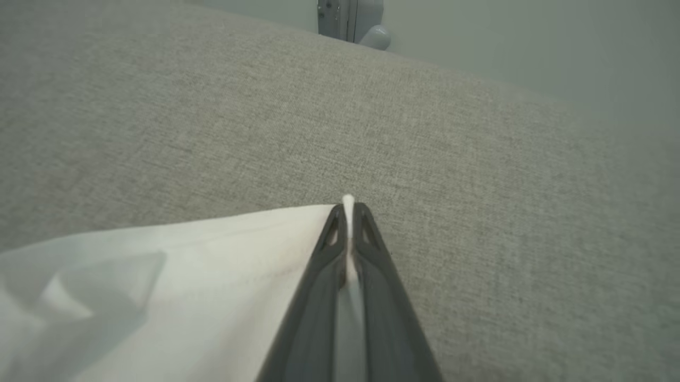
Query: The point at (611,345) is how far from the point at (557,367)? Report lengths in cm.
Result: Estimated: 2.1 cm.
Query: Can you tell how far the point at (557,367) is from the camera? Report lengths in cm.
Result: Looks like 7.1 cm.
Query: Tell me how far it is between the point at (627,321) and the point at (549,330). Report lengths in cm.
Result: Somewhere around 2.7 cm.
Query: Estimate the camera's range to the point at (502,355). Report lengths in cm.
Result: Maybe 7.3 cm.
